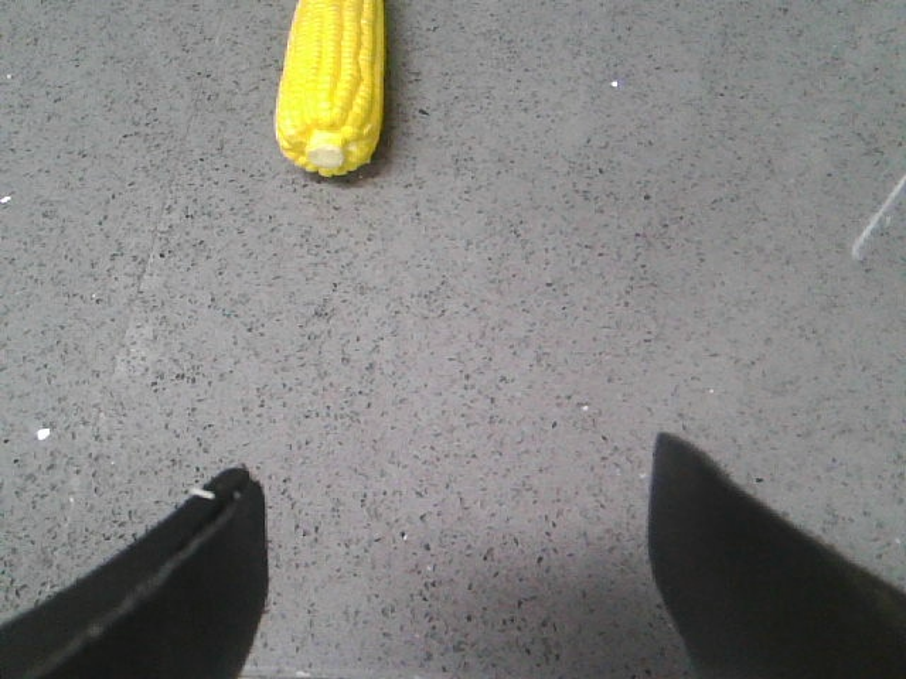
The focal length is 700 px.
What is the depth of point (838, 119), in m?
0.371
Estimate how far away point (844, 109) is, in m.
0.375
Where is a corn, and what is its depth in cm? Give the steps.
Location: (329, 116)
Edge pixels: (279, 85), (382, 89)
Apparent size = √((382 − 279)² + (89 − 85)²) = 103 px
Real size ≈ 4.9 cm
Depth = focal length × real size / apparent size = 700 × 4.9 / 103 = 33.3 cm
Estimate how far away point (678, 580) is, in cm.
10.5
